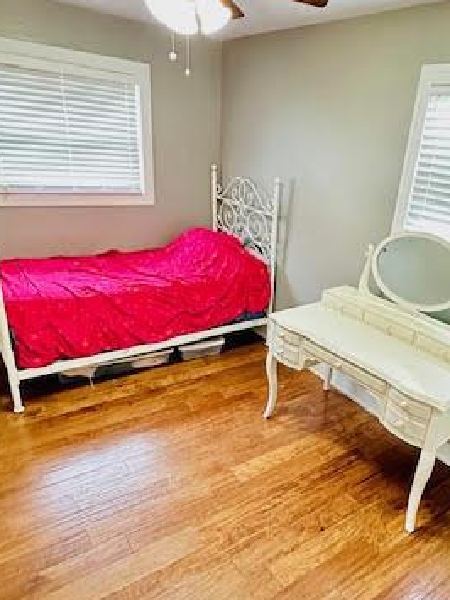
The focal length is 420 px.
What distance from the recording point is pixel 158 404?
8.84 feet

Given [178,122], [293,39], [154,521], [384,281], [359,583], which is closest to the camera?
[359,583]

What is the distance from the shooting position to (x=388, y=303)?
221 centimetres

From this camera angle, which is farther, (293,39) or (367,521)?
(293,39)

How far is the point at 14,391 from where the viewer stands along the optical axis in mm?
2607

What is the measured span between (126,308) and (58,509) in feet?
4.17

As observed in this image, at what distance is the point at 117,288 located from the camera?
9.64ft

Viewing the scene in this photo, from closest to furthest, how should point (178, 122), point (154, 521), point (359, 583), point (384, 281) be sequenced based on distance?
1. point (359, 583)
2. point (154, 521)
3. point (384, 281)
4. point (178, 122)

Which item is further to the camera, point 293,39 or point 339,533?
point 293,39

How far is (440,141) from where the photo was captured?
2.04 metres

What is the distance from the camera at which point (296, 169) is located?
300cm

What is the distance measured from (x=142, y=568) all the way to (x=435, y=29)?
275cm

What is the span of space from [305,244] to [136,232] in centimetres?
153

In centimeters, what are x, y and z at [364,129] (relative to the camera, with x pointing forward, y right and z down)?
(246, 83, -98)

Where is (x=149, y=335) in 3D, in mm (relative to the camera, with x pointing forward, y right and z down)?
(2930, -476, 261)

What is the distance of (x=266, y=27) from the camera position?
303cm

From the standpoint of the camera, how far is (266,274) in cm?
328

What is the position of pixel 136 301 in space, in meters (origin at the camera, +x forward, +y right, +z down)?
(2.89, -0.55, 0.03)

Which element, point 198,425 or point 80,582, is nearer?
point 80,582

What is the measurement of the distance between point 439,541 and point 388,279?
1.33 meters

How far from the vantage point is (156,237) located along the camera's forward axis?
3.88 meters

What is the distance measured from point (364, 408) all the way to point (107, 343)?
1.72 metres

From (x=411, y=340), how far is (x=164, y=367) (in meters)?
1.80
